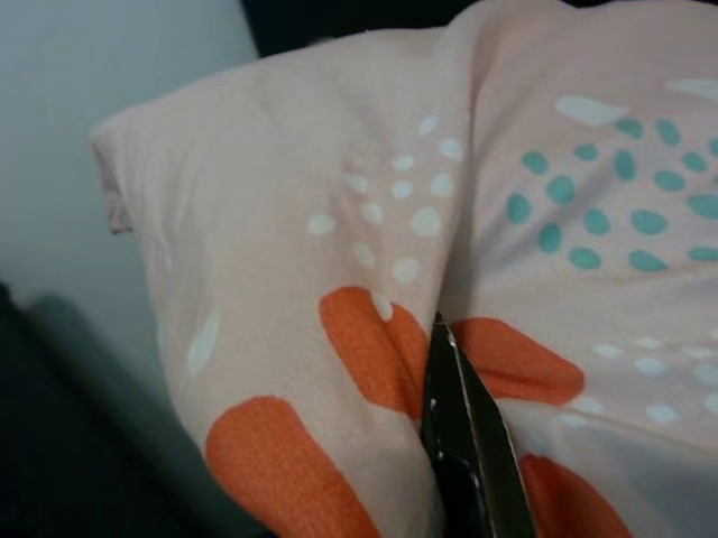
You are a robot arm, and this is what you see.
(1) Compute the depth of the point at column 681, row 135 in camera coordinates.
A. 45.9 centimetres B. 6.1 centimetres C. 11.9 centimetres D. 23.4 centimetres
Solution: C
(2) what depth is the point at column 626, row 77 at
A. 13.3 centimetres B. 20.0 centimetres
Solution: A
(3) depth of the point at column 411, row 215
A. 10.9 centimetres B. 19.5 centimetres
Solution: A
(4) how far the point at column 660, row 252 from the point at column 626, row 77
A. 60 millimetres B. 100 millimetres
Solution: A
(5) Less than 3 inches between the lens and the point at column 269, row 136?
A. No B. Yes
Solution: A
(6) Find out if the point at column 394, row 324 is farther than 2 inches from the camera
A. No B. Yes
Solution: B
